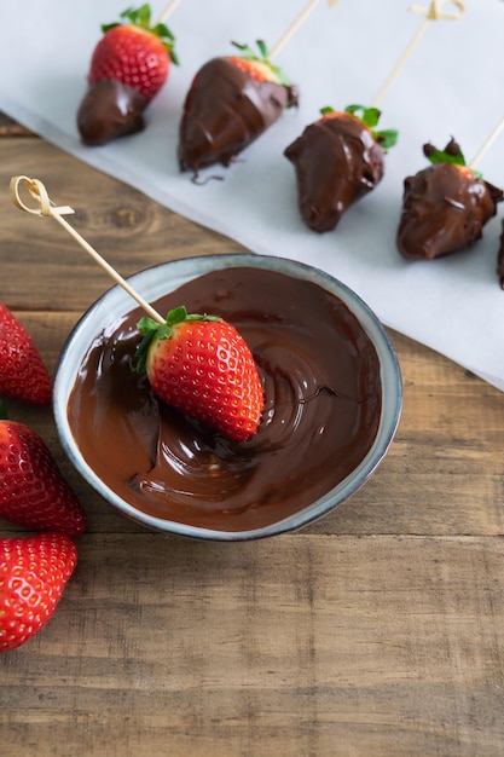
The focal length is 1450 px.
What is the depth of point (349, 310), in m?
0.56
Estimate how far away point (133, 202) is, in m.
0.64
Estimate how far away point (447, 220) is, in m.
0.60
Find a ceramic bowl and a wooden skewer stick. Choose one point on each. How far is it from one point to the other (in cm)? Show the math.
Ceramic bowl: pixel (179, 278), depth ≈ 57.1 cm
Wooden skewer stick: pixel (58, 217), depth ≈ 50.0 cm
Difference across the image ≈ 4.2 cm
Depth difference = 57.1 − 50.0 = 7.1 cm
Straight-line distance = √(difference across the image² + depth difference²) = √(4.2² + 7.1²) = 8.2 cm
